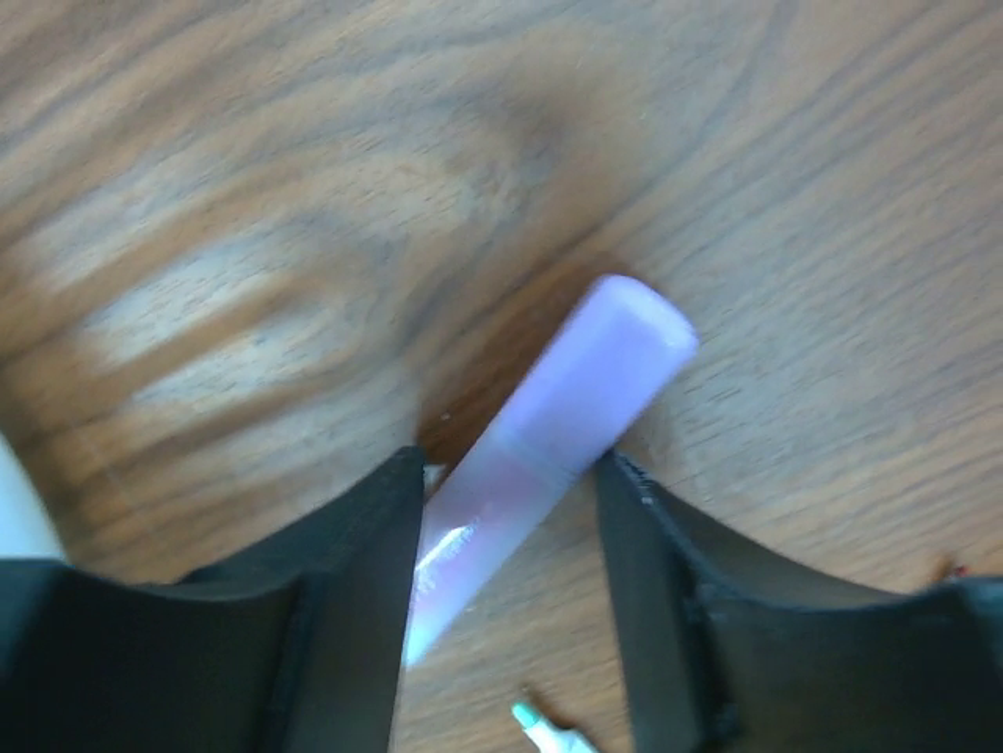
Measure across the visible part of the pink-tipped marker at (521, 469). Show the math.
Physical size ≈ 2.3 cm
Edges: (483, 434), (557, 501)
Apparent size = √((557 − 483)² + (501 − 434)²) = 100 px
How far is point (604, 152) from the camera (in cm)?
12.9
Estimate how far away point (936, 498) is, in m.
0.151
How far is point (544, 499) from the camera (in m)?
0.139
